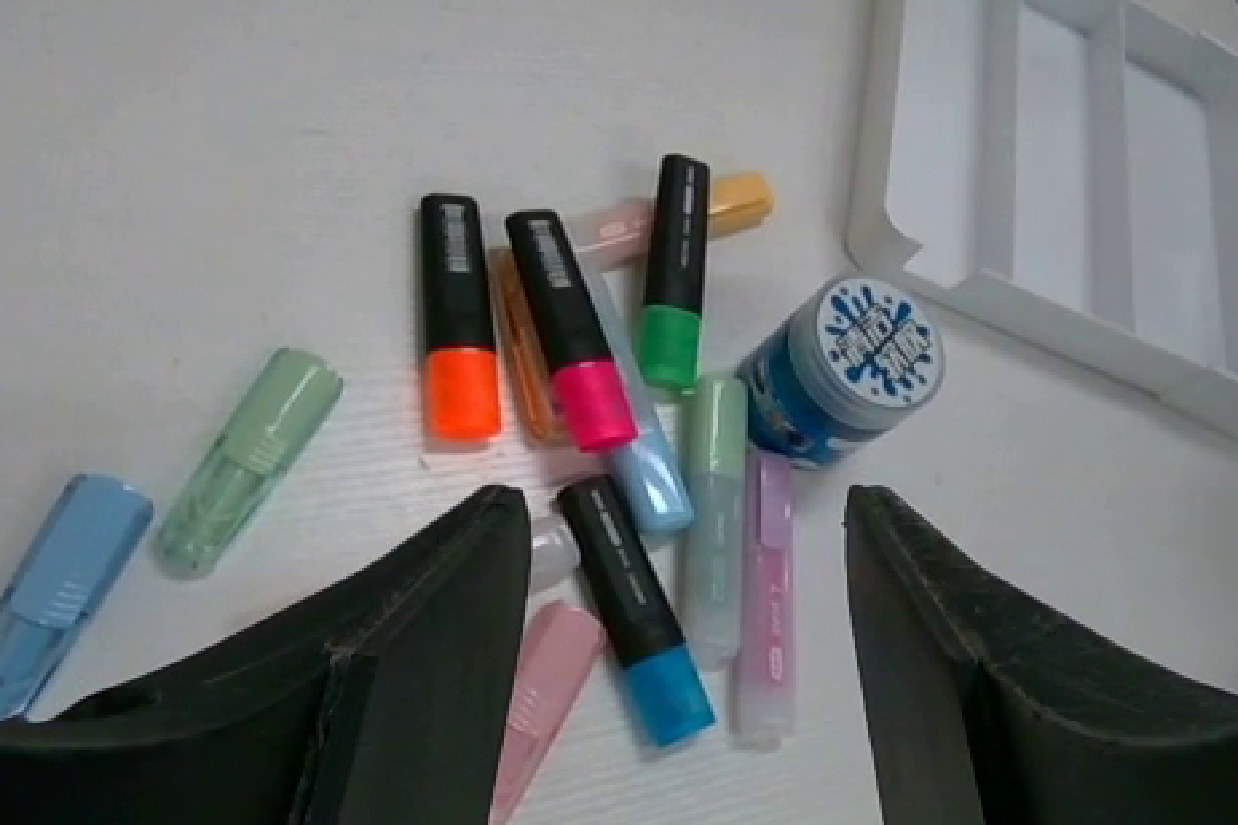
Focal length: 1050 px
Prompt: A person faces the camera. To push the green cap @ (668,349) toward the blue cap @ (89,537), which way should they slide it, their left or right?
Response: right

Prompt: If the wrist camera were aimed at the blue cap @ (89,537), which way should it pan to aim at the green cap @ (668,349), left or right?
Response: right

